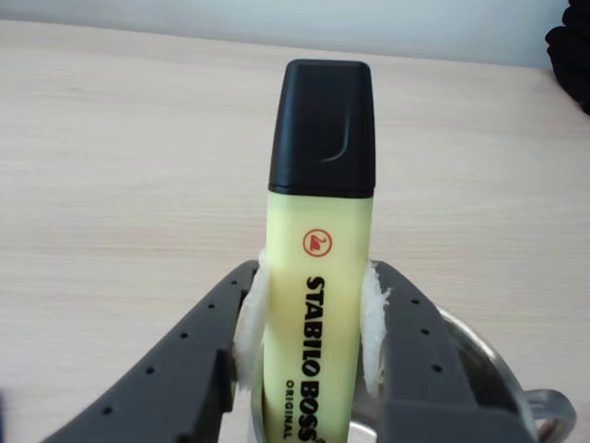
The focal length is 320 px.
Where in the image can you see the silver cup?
(478, 347)

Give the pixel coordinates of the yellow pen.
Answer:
(317,323)

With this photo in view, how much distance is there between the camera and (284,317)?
0.351ft

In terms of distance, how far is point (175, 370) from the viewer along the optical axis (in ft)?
0.235

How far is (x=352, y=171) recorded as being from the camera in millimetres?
97

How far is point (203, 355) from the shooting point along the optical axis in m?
0.076
